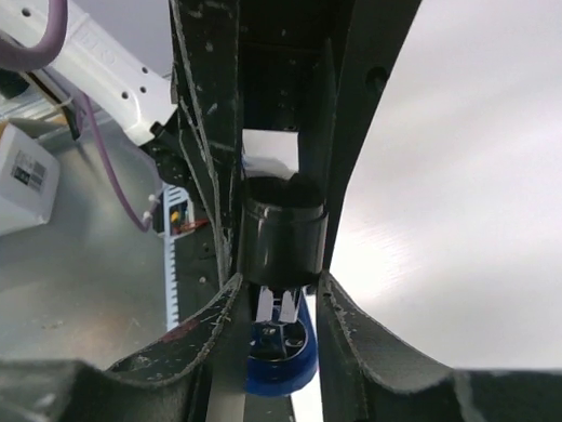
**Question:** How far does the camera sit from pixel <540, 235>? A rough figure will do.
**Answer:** Roughly 408 millimeters.

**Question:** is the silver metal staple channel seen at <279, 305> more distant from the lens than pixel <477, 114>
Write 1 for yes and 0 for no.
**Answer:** 0

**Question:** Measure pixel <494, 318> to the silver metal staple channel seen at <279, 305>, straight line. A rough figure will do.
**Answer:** Roughly 324 millimeters.

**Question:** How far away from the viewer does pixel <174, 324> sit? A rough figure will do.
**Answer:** Roughly 493 millimeters.

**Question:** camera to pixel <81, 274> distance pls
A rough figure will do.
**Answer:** Roughly 587 millimeters.

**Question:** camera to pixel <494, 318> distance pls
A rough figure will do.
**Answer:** Roughly 382 millimeters.

